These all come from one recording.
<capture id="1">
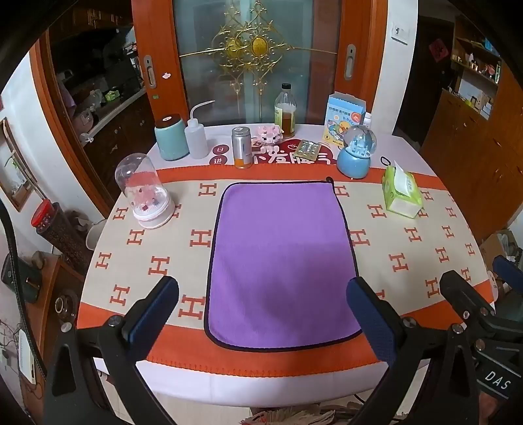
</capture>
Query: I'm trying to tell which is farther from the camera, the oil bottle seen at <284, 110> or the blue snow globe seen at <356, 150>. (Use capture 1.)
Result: the oil bottle
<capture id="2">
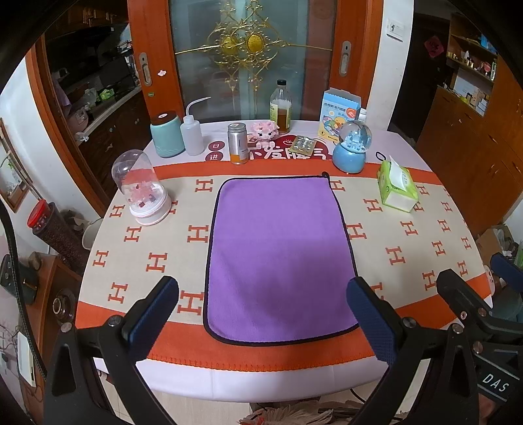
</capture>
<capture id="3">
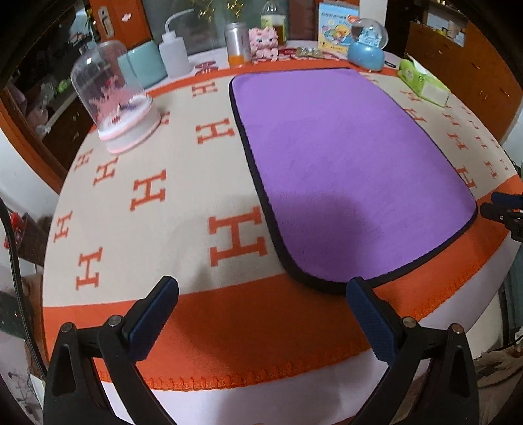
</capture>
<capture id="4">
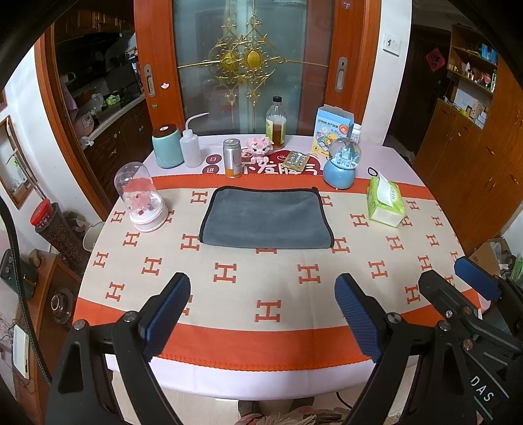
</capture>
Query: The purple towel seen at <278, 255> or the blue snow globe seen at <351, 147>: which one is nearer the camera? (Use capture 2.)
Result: the purple towel
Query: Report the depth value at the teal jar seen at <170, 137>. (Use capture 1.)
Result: about 54.0 centimeters
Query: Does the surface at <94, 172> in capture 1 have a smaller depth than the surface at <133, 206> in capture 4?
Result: no
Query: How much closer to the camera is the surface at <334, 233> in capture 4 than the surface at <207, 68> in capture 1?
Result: 12.7 centimeters
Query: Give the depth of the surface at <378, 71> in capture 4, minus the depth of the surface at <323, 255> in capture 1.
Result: 16.5 centimeters
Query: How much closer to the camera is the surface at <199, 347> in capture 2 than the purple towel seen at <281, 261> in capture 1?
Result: 10.0 centimeters
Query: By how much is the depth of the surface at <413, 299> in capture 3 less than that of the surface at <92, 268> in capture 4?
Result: 25.8 centimeters
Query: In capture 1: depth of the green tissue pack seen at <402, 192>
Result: about 41.2 centimeters
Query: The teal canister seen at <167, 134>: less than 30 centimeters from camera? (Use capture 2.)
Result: no
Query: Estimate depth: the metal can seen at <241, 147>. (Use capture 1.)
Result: about 50.9 centimeters
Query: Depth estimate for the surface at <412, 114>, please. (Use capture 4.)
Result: about 202.1 centimeters
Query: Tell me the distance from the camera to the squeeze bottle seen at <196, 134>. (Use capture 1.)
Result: about 53.9 centimeters
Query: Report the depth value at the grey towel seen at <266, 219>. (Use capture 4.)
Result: about 48.3 centimeters
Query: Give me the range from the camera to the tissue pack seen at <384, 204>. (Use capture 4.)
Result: about 45.8 centimeters
